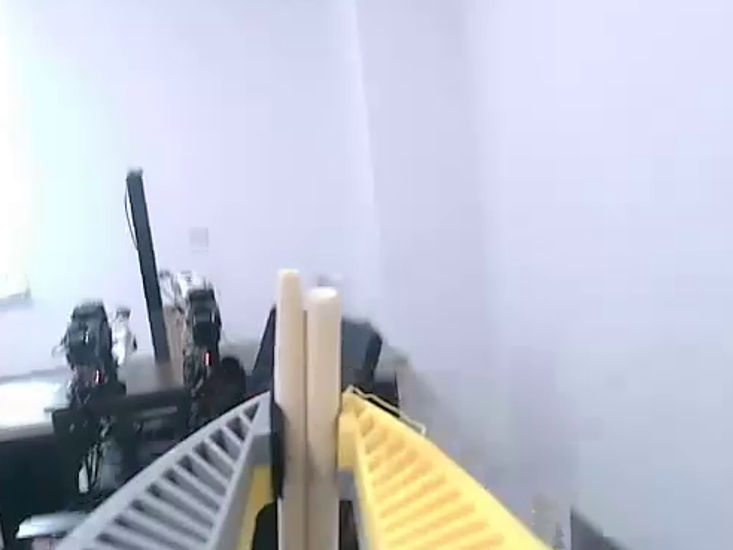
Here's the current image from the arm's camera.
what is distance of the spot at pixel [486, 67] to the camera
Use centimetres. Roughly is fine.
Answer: It's roughly 156 centimetres from the lens.
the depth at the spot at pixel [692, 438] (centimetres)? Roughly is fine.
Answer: About 103 centimetres from the camera.
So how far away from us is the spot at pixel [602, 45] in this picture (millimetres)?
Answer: Somewhere near 1162 millimetres.
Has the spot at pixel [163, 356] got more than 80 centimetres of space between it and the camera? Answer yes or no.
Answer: Yes
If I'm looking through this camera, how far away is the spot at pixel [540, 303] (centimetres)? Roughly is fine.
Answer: Its depth is about 142 centimetres.
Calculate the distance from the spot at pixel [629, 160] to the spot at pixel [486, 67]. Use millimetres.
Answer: About 543 millimetres apart.
